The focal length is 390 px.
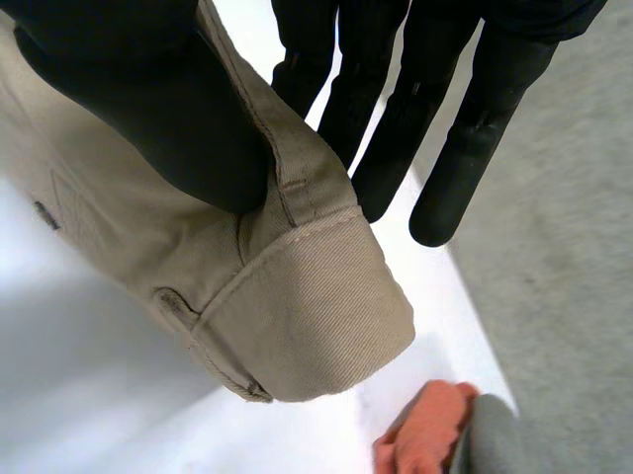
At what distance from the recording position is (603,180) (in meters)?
0.56

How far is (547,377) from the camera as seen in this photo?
65.4cm

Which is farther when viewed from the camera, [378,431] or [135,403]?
[378,431]

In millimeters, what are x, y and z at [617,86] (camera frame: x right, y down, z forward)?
(424, -206, 537)

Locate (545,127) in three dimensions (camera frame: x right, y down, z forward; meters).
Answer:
(0.359, -0.164, 0.597)

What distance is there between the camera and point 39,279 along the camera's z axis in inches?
9.50

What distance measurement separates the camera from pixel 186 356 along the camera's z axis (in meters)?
0.29

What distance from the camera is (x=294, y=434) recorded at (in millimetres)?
332

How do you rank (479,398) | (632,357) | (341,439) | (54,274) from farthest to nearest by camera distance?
(632,357)
(479,398)
(341,439)
(54,274)

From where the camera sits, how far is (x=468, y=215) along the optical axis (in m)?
0.69

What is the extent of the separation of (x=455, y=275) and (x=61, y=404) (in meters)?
0.62

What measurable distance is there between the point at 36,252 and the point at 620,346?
743mm

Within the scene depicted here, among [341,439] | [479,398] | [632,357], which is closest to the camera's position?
[341,439]

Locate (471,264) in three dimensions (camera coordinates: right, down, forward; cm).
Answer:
(28.5, 5.5, 70.2)

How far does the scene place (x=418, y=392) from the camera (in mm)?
482

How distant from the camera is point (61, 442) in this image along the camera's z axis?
0.22 meters

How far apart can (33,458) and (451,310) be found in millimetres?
570

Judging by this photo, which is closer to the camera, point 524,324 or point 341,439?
point 341,439

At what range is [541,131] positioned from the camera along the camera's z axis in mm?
601

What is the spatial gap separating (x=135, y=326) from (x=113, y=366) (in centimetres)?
3.0

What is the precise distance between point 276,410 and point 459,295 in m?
0.46

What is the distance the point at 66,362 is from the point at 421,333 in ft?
1.41
